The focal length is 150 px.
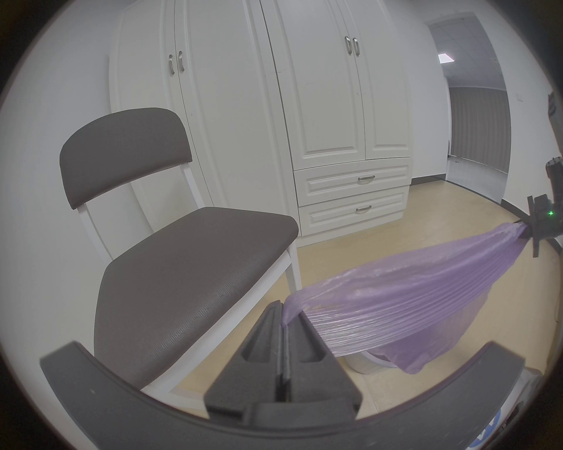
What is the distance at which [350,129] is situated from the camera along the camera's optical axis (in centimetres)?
61.4

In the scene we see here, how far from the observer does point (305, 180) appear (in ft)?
2.291

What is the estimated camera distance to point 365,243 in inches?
32.06

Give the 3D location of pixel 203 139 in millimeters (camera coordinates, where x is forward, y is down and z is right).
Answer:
(542, -362, -323)

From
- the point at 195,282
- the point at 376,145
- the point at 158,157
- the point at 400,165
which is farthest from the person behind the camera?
the point at 400,165

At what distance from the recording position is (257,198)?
70.8 cm

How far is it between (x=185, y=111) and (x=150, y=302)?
2.286 feet

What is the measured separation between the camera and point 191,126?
0.505 metres

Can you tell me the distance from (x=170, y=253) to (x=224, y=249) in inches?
4.62

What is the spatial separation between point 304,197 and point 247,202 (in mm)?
275

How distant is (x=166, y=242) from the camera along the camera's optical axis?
0.940 ft

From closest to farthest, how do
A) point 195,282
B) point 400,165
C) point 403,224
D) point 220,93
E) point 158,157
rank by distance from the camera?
point 195,282 → point 158,157 → point 220,93 → point 400,165 → point 403,224

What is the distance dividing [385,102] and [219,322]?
106.7cm

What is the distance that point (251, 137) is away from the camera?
57.6cm

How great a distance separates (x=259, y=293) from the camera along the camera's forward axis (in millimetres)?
241

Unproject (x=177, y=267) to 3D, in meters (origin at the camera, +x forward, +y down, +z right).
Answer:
(0.206, 0.065, -0.162)

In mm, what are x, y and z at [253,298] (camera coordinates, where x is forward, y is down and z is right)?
(228, 117, -44)

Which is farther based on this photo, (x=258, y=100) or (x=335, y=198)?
(x=335, y=198)

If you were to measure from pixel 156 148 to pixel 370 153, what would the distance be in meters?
0.910

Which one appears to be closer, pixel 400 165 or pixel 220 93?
pixel 220 93

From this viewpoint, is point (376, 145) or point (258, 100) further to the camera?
point (376, 145)

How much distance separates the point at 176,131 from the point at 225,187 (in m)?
0.326

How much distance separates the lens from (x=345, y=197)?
776mm
